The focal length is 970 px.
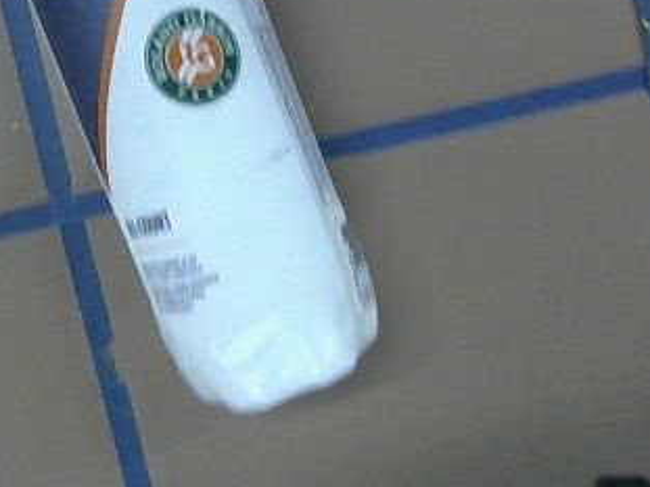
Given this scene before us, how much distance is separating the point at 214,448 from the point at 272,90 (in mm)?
154

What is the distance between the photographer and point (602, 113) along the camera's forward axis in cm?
40.0

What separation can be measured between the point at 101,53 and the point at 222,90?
39 mm

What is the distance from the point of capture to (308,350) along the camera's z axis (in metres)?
0.32

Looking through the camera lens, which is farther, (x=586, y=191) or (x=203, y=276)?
(x=586, y=191)

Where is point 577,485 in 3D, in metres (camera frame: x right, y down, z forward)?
(0.102, 0.098, 0.422)

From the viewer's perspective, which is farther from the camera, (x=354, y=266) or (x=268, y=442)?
(x=268, y=442)

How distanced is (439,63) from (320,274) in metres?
0.12

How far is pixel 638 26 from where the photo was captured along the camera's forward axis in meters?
0.40

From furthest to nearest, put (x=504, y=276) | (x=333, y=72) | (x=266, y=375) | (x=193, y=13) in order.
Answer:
(x=504, y=276)
(x=333, y=72)
(x=266, y=375)
(x=193, y=13)

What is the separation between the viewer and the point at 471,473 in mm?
411

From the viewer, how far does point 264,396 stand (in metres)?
0.32

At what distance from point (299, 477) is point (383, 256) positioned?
0.09 meters

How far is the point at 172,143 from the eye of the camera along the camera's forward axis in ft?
0.96

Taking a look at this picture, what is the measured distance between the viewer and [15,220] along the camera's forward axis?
356mm

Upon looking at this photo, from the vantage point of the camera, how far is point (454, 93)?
385 mm

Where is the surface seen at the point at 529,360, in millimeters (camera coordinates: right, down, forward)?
(82, 47, 409)

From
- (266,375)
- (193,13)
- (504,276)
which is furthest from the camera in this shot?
(504,276)

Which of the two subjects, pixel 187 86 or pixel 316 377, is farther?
pixel 316 377

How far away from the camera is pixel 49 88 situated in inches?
13.83

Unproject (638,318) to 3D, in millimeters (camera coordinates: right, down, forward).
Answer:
(127, 30, 416)

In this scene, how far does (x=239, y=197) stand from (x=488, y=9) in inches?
5.72

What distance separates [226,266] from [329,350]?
0.04 metres
